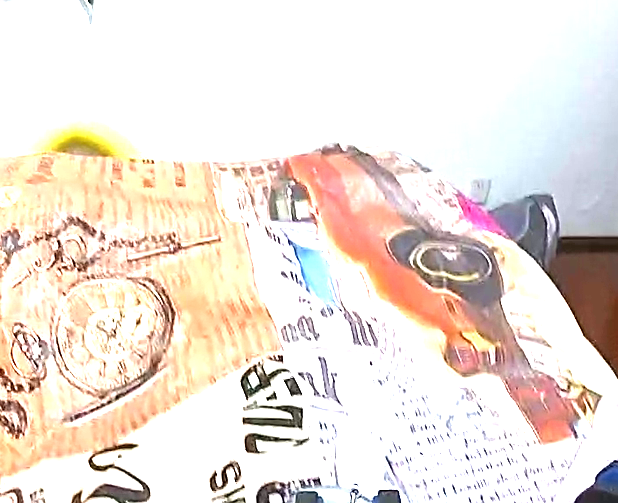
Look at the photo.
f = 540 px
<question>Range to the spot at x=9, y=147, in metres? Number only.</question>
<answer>1.22</answer>
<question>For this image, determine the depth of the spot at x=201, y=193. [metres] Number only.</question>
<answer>0.74</answer>
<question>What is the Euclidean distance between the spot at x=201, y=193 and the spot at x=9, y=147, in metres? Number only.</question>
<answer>0.81</answer>
